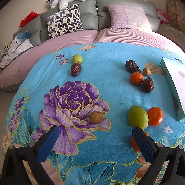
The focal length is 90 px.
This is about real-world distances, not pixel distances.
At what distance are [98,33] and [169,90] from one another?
0.853 metres

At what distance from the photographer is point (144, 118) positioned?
127mm

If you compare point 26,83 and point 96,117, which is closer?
point 96,117

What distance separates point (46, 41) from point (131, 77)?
3.179ft

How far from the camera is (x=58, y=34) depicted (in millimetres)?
702

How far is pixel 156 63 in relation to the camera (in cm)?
26.2

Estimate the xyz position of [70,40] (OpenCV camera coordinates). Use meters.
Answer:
(-0.159, -0.375, 0.536)

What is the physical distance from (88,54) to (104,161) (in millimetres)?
357

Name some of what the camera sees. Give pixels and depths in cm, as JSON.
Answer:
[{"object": "green fruit", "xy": [138, 119], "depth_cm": 13.0}, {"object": "orange", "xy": [155, 116], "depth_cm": 12.8}, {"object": "counter", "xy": [107, 92], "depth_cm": 20.4}, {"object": "small brown fruit", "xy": [96, 117], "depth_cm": 15.3}]

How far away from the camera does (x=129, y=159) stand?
10.8 centimetres

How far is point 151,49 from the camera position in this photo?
323 millimetres

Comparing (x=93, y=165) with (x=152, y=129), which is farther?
(x=152, y=129)

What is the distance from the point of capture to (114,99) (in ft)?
0.624

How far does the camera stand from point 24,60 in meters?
0.602

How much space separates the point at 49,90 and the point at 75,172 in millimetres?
225

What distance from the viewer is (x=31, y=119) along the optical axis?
0.188 m

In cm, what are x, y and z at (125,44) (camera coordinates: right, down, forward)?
(16.1, -23.8, 36.2)

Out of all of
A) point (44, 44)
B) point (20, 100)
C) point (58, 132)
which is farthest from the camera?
point (44, 44)
